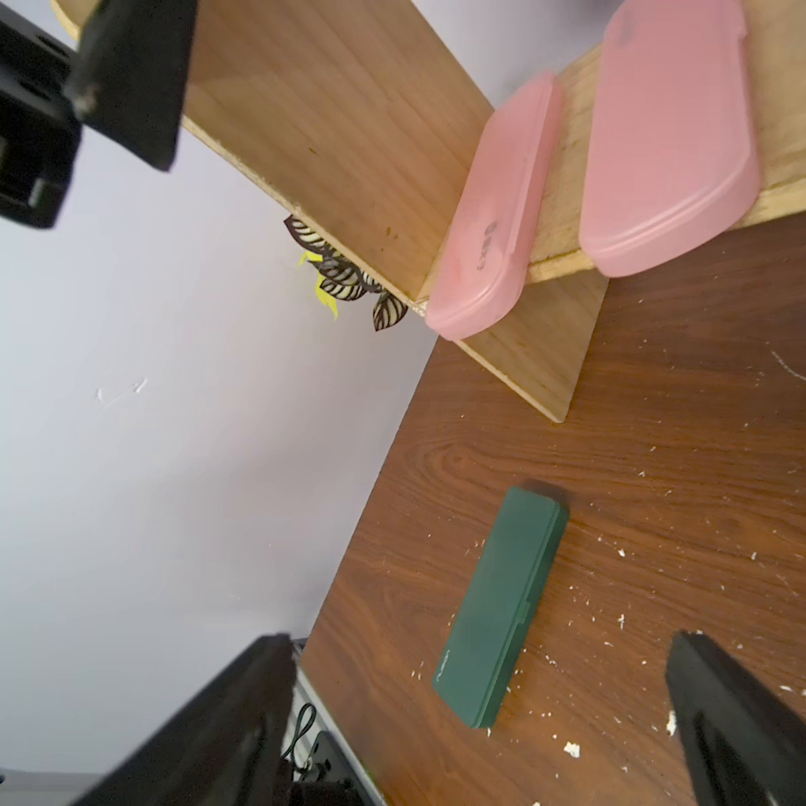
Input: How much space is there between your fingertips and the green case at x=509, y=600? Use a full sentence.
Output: The distance separating the green case from the fingertips is 13.5 in.
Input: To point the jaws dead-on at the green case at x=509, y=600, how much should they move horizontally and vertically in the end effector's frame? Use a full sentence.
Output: To center the green case at x=509, y=600 on the tool axis, the gripper moves 1.6 in right and 9.7 in down.
